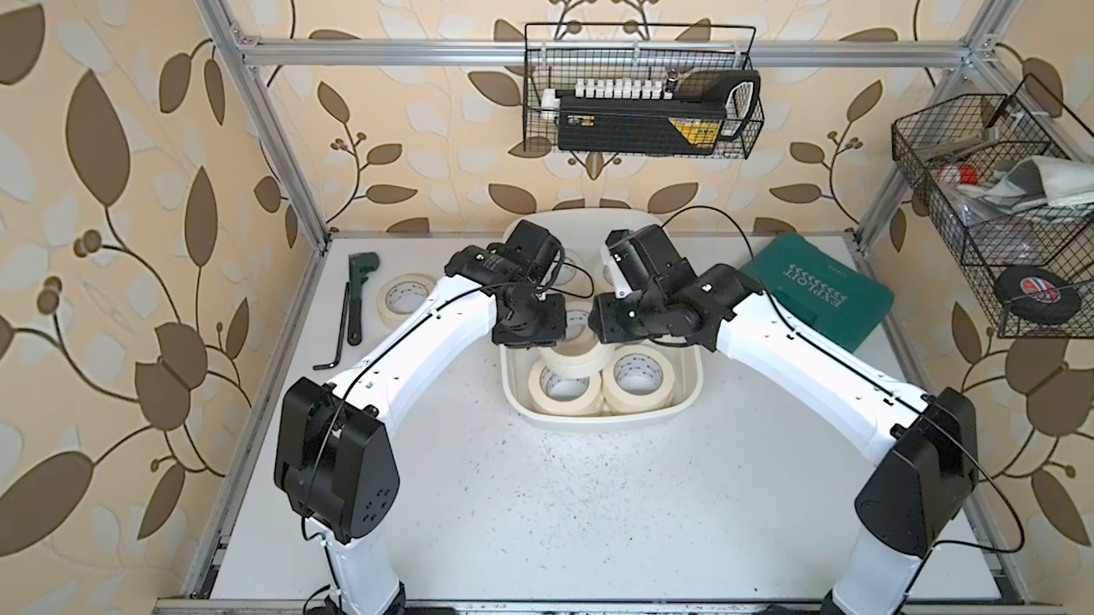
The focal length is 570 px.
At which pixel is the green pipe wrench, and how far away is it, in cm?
(361, 263), 116.8 cm
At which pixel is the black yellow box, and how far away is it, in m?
(697, 116), 0.855 m
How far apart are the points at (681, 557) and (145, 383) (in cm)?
77.4
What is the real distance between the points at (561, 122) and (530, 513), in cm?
59.2
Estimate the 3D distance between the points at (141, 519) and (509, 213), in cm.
80.0
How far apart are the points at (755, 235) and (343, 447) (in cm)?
104.3
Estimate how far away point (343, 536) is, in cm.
49.2
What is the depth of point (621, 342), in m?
0.742
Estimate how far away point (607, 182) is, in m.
1.164
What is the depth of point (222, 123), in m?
0.934
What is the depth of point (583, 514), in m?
0.862
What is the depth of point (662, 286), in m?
0.625
